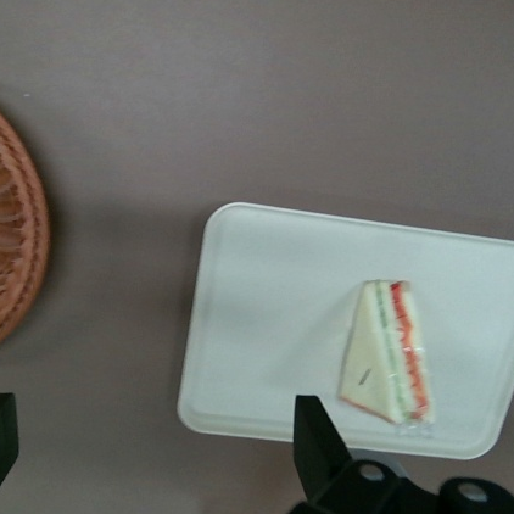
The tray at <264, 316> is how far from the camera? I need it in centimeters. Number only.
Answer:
51.3
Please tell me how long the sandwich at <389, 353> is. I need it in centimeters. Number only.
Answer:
14.2
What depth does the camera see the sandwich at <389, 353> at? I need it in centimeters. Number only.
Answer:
46.2
